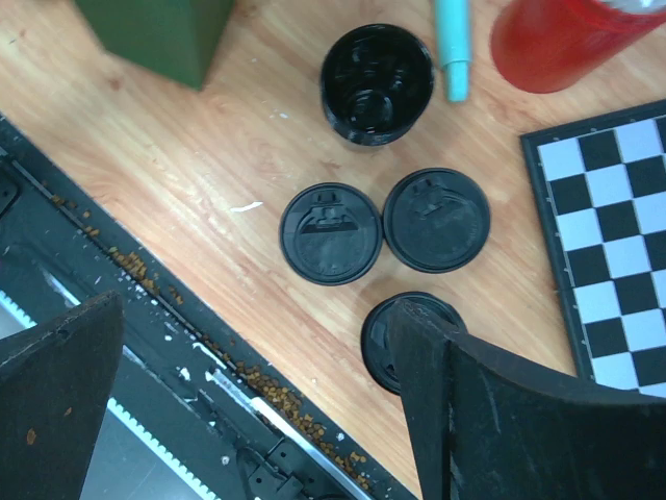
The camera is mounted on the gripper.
the black coffee cup near (376, 77) distance (gripper tips): 34cm
